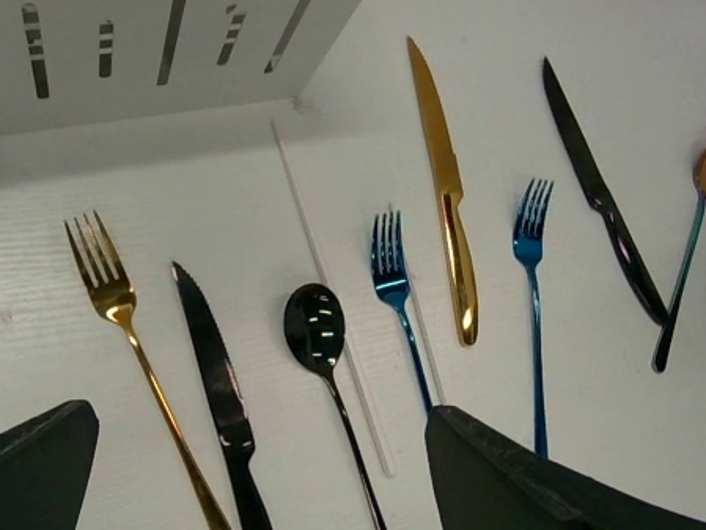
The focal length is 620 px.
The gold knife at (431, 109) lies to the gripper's right.
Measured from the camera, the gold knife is sixteen inches away.
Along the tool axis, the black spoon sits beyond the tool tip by six inches.
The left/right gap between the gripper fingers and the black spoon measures one inch right.
